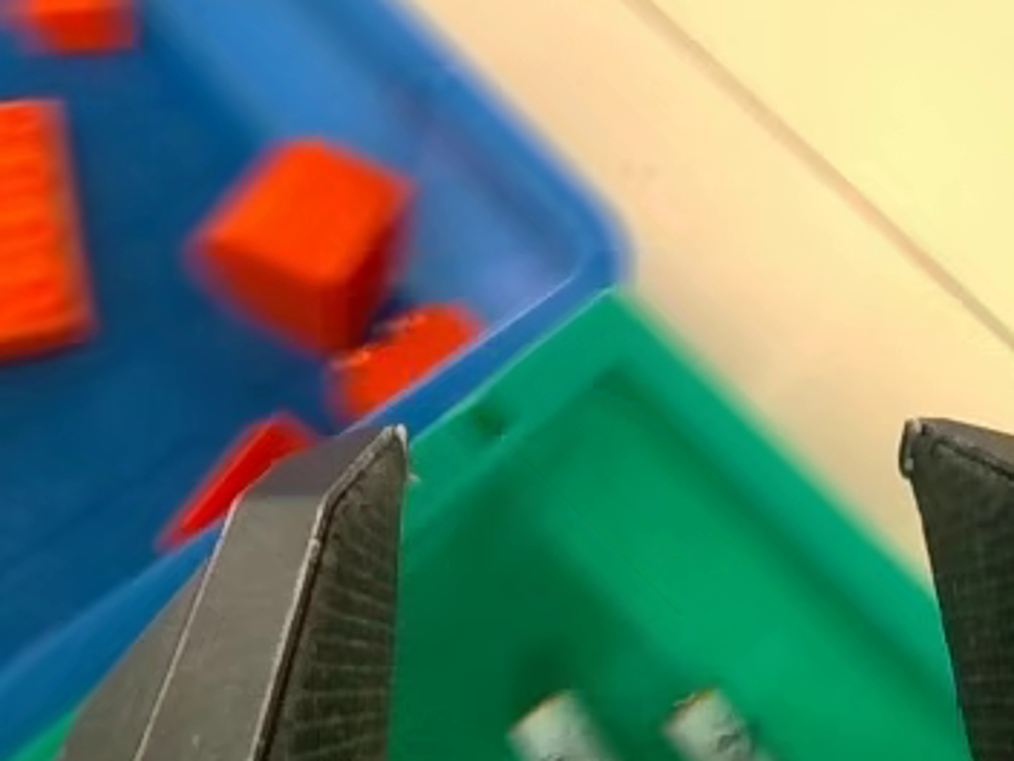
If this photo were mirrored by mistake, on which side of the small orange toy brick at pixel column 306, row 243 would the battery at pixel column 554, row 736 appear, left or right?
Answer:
Left
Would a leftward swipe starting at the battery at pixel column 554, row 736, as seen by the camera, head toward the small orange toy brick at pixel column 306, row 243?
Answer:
Yes
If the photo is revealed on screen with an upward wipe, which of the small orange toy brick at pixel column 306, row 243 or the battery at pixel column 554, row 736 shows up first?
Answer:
The battery
